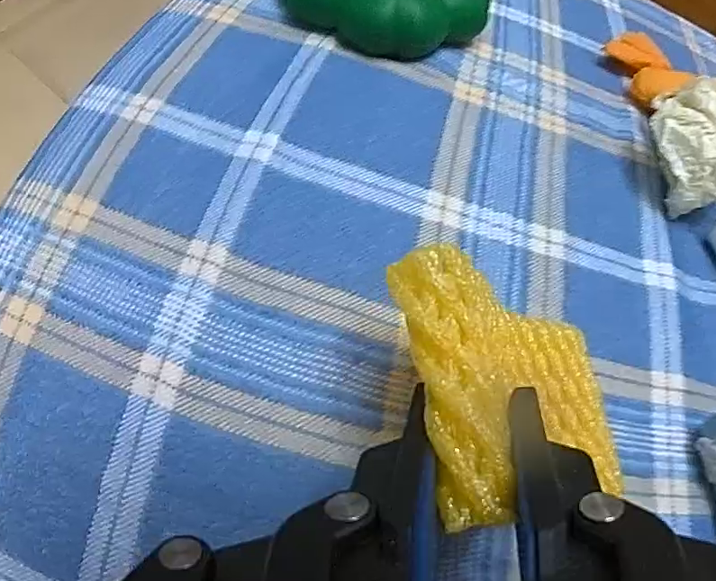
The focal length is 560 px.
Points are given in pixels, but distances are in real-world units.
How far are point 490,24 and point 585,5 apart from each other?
0.092 meters

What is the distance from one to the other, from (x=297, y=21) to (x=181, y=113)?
0.246 feet

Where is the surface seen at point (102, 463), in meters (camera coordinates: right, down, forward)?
(-0.066, 0.043, 0.124)

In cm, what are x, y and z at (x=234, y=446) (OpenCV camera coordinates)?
(-3.2, 3.9, 13.4)

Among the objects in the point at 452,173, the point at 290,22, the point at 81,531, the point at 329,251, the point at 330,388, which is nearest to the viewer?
the point at 81,531

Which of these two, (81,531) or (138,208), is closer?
(81,531)

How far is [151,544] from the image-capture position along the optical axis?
4.64 inches

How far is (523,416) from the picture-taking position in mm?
100

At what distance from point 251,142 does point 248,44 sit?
0.056 meters

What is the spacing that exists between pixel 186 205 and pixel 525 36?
19.2cm

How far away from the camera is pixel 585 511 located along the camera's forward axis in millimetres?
71

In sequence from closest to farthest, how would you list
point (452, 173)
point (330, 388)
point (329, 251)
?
point (330, 388)
point (329, 251)
point (452, 173)

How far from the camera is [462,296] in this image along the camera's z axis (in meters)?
0.117

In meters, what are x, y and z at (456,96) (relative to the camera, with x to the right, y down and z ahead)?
(0.038, -0.079, 0.215)

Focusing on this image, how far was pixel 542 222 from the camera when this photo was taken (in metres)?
0.189

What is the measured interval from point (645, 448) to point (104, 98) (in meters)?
0.220

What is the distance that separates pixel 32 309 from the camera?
0.455 ft

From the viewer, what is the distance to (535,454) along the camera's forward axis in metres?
0.088

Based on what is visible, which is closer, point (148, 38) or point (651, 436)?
point (651, 436)

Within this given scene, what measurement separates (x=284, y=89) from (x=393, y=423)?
0.418ft

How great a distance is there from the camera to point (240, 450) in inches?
5.27

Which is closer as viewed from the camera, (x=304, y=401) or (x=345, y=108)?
(x=304, y=401)

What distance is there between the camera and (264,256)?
162 millimetres
